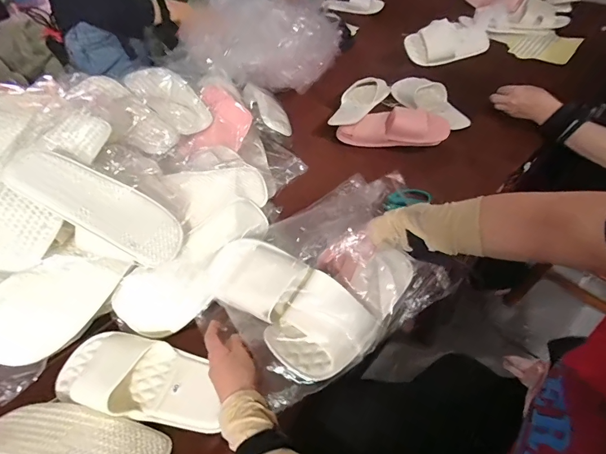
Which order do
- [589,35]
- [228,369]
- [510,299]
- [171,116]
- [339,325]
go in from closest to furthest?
[228,369]
[339,325]
[171,116]
[589,35]
[510,299]

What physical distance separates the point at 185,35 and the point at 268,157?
0.53 metres

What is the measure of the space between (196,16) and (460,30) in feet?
2.52

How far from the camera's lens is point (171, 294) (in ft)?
1.92

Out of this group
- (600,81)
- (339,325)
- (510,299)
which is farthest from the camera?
(510,299)

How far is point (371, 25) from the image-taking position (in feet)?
4.04

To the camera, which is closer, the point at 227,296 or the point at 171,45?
the point at 227,296

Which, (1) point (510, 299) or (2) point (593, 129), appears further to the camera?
(1) point (510, 299)

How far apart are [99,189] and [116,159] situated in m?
0.11

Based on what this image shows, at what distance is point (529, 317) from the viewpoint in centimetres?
124.6

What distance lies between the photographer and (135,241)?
20.75 inches

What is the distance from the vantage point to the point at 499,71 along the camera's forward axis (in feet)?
3.26

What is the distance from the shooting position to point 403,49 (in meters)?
1.08

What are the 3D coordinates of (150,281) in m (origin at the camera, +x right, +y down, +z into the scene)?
(-0.235, 0.084, 0.583)

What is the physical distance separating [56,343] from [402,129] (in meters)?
0.72

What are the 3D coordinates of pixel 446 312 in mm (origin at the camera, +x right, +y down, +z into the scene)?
(533, 317, 1330)

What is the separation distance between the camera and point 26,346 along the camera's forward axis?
511mm

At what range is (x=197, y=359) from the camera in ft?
1.79

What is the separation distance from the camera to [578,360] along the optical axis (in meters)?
0.26

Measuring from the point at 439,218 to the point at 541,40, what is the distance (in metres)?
0.98

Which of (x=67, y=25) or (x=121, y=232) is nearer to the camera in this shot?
(x=121, y=232)

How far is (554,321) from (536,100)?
2.663ft

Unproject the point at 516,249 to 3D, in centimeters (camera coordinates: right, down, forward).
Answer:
(26.2, 2.8, 43.6)
